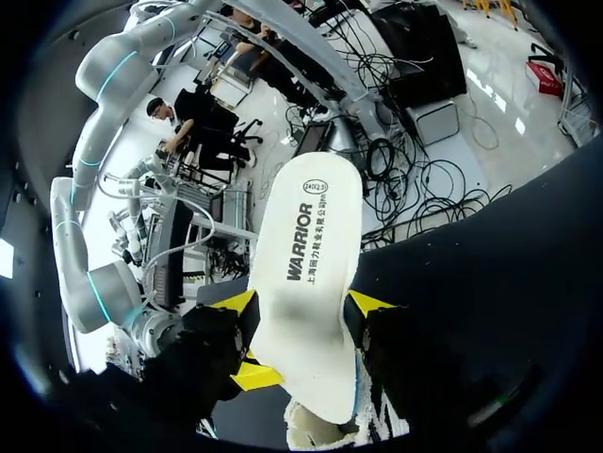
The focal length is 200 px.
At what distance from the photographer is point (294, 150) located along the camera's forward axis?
5.447 ft

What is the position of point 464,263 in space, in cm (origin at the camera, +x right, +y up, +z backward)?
(16.1, -4.2, -14.8)

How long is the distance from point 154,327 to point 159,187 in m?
1.778

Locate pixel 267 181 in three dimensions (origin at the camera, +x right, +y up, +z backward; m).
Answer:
(-0.337, 0.372, -1.797)

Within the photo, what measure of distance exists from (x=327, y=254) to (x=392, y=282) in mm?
115

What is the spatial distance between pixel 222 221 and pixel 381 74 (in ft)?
5.032

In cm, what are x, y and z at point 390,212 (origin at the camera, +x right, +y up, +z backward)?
(41.3, 4.4, -88.5)

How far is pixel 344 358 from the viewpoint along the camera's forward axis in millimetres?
116

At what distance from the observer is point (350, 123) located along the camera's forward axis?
39.32 inches

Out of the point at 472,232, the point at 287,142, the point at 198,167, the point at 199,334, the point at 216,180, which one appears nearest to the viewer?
the point at 199,334

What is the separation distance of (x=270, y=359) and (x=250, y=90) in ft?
13.558

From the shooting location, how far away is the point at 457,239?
0.523ft

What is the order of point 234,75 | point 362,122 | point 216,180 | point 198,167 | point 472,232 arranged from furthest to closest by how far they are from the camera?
1. point 234,75
2. point 216,180
3. point 198,167
4. point 362,122
5. point 472,232

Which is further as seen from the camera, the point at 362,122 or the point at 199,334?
the point at 362,122

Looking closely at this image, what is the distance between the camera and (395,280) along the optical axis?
196mm

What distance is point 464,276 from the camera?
145 mm

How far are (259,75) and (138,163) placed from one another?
1071mm

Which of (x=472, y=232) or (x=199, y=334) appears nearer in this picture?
(x=199, y=334)

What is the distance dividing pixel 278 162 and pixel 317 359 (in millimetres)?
1778

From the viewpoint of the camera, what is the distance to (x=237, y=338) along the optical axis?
3.08 inches

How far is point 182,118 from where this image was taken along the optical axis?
1455 mm

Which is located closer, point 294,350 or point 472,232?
point 294,350

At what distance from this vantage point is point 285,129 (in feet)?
6.091
